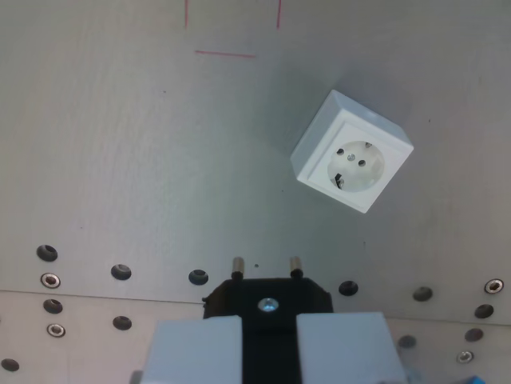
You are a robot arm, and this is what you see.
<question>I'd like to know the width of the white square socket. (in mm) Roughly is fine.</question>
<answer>around 75 mm</answer>
